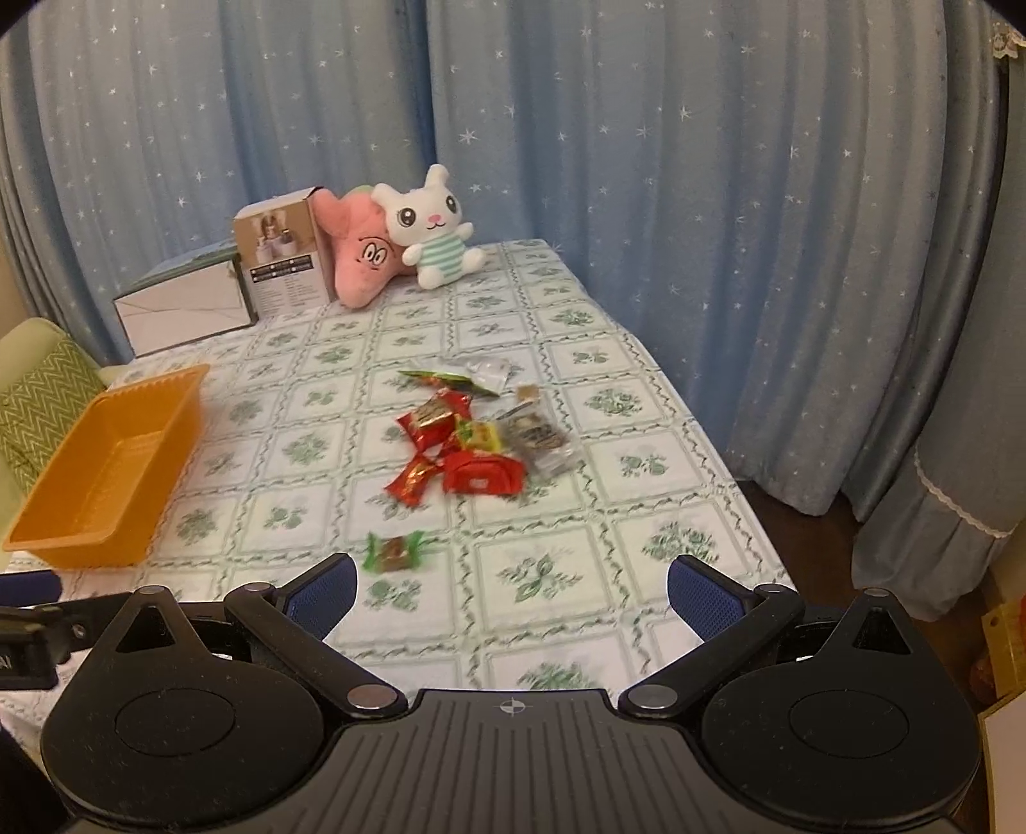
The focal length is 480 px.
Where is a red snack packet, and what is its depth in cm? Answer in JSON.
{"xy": [408, 487], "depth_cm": 38.0}
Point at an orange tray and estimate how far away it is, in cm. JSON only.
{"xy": [140, 432], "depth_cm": 48.9}
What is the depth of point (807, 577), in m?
1.080
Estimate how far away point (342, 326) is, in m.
0.637
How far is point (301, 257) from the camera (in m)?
0.663
